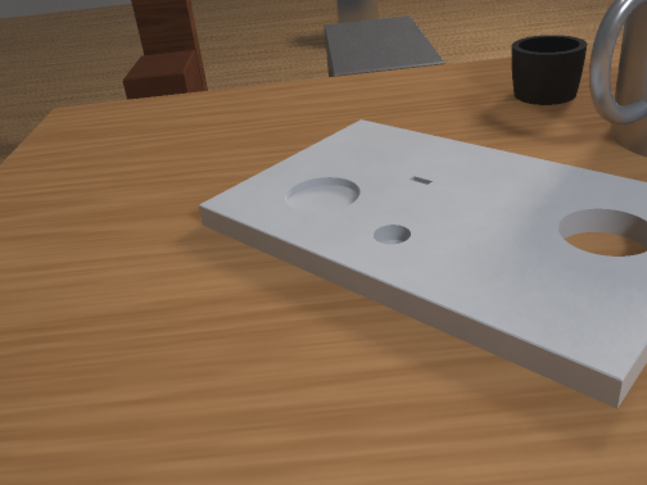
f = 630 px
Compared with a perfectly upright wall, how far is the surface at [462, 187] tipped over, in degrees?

90°.

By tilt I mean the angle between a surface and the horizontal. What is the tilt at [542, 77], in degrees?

85°.

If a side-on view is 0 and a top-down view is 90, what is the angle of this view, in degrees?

32°.

